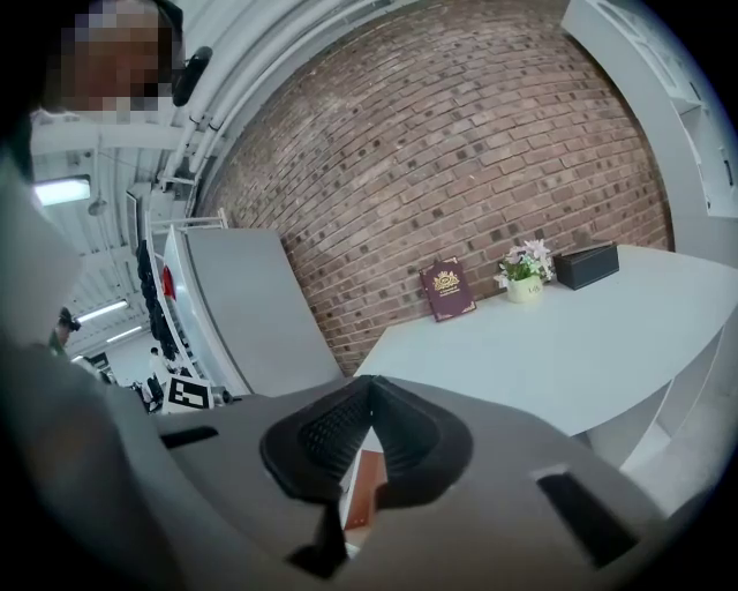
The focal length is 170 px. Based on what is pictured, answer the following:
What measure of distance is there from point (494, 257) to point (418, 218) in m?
0.35

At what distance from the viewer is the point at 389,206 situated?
717mm

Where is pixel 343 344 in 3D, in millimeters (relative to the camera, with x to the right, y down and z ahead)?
(-178, 339, 1019)

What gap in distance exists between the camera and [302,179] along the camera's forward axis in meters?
0.83

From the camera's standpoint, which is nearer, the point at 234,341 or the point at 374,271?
the point at 234,341

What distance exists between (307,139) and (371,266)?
31.81 inches

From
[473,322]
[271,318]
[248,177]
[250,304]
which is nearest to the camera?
[473,322]

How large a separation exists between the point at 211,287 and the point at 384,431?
2.483ft

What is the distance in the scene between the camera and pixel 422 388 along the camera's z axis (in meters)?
0.08

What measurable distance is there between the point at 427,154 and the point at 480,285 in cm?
58.9

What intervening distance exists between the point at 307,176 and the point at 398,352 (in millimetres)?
974

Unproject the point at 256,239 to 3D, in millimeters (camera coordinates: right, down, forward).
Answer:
(-585, -247, 770)

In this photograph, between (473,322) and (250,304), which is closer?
(473,322)

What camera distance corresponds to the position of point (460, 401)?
0.221 feet

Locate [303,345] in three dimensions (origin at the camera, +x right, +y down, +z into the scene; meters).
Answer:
(-0.349, 0.291, 0.829)

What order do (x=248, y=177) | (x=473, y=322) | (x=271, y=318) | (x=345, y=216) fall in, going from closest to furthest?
(x=473, y=322) < (x=271, y=318) < (x=345, y=216) < (x=248, y=177)

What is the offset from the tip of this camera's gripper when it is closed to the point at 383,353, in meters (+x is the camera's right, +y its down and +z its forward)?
(0.047, 0.188, 0.514)

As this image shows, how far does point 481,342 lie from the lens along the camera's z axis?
421mm

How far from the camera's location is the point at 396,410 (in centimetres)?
7.8

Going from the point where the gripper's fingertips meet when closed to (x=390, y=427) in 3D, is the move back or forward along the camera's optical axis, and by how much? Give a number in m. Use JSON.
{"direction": "back", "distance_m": 0.025}

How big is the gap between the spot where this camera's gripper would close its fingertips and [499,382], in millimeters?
336

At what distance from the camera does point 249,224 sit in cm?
108.6

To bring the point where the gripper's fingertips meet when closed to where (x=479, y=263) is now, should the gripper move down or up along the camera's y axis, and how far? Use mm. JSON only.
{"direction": "up", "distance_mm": 153}

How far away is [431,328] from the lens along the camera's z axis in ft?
2.10

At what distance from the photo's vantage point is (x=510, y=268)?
0.49 meters

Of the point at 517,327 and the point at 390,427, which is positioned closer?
the point at 390,427

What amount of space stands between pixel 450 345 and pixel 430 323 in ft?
0.67
